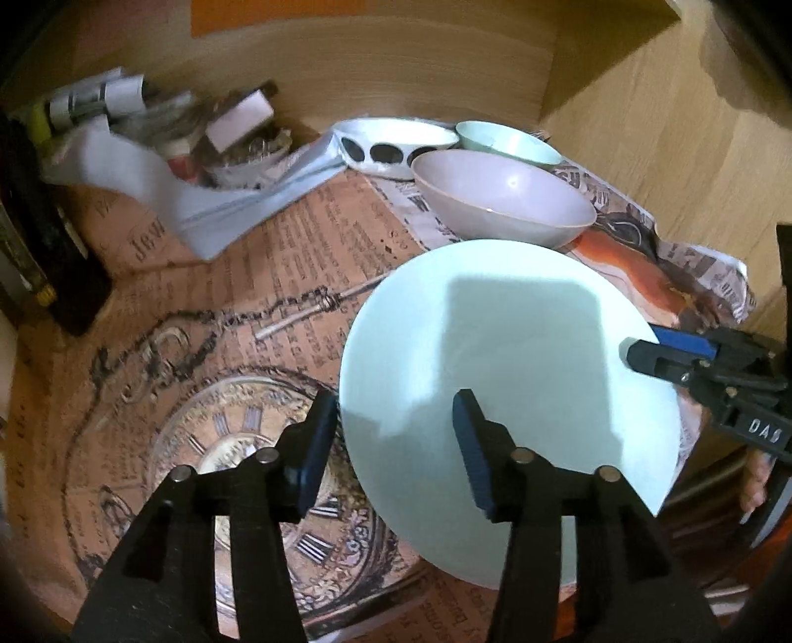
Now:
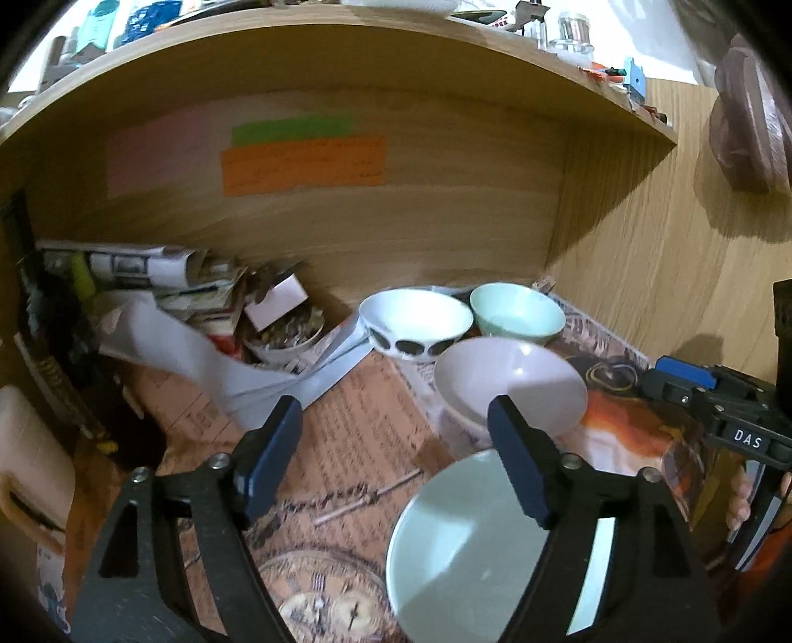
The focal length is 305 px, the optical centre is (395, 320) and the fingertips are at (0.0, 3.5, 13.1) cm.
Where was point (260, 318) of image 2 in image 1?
[222, 139]
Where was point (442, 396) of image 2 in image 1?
[424, 204]
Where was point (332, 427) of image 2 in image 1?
[292, 235]
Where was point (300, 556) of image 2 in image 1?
[233, 383]
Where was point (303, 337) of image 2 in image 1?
[267, 153]
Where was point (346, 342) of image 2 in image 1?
[316, 162]
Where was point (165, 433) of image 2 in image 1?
[110, 274]
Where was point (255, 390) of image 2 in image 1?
[210, 210]
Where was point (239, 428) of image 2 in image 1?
[188, 248]
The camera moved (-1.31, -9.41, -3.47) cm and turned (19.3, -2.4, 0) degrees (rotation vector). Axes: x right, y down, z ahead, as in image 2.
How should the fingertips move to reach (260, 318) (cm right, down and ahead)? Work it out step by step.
Match in image 1: (222, 139)
Lens distortion: too large to triangulate
Depth by eye ~ 31.6 cm
Right of the camera ~ -15.0 cm
Down from the camera ~ -0.2 cm
Offset = (right, down, depth) - fingertips = (-15.0, -0.2, 31.6) - (0.0, 3.5, 13.1) = (-15.0, -3.7, 18.5) cm
Is that point where the fingertips would close? no
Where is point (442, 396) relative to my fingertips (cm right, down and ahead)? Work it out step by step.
Match in image 1: (424, 204)
Lens distortion: too large to triangulate
Depth by eye ~ 27.1 cm
Right of the camera ~ 4.3 cm
Down from the camera ~ 7.0 cm
Offset = (right, down, depth) - fingertips = (4.3, 7.0, 27.1) - (0.0, 3.5, 13.1) = (4.3, 3.5, 14.0) cm
Is that point where the fingertips would close? no
